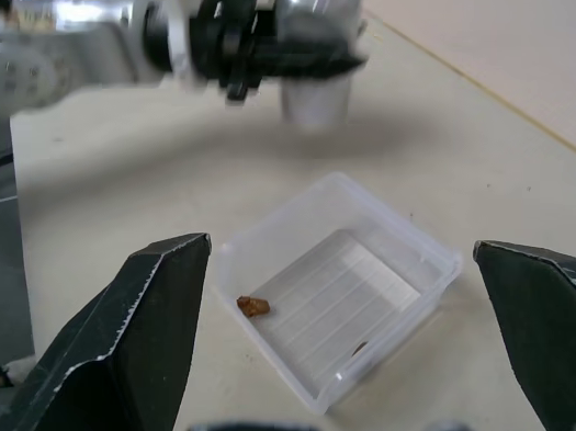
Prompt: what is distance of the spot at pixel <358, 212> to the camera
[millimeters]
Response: Estimated at 307 millimeters.

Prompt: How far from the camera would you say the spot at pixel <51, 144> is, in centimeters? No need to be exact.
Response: The depth is 41 centimeters.

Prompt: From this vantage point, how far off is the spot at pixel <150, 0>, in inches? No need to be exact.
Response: About 11 inches.

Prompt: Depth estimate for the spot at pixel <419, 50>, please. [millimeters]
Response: The camera is 425 millimeters from the spot at pixel <419, 50>.

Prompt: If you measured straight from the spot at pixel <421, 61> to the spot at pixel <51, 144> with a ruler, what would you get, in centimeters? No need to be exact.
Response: Roughly 36 centimeters in a straight line.

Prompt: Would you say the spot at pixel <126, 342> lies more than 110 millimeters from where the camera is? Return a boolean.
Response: false

